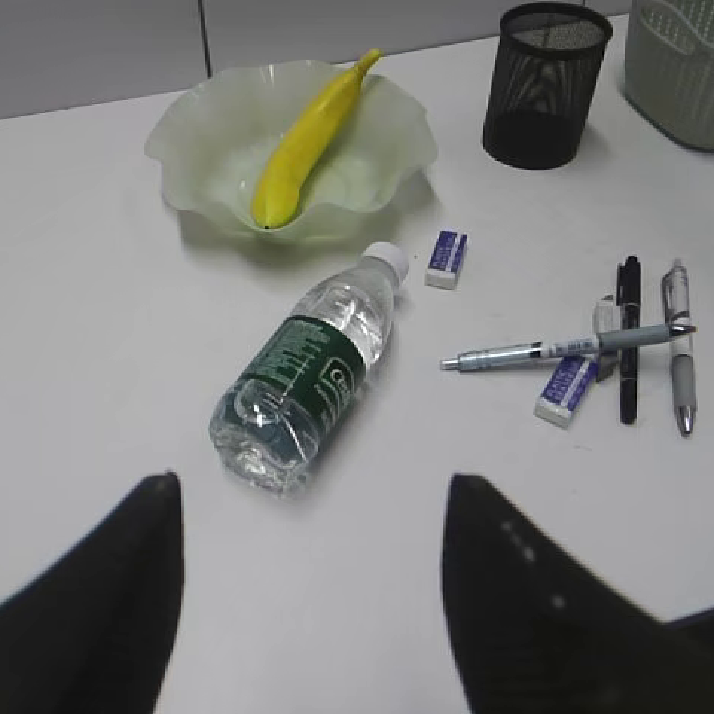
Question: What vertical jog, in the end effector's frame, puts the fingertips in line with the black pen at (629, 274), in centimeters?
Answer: down 7.1 centimeters

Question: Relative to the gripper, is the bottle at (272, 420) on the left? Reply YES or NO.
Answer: YES

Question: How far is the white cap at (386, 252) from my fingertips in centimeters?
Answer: 34.0 centimeters

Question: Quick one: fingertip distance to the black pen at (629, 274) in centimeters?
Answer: 43.9 centimeters

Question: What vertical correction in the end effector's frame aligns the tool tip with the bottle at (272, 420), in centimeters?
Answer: down 9.9 centimeters

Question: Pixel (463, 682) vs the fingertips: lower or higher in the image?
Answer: lower

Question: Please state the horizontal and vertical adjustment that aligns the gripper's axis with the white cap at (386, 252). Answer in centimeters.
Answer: right 5.1 centimeters / down 4.4 centimeters

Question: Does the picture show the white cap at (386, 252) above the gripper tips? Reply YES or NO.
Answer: YES

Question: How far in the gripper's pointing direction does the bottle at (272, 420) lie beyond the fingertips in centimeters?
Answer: 21.9 centimeters

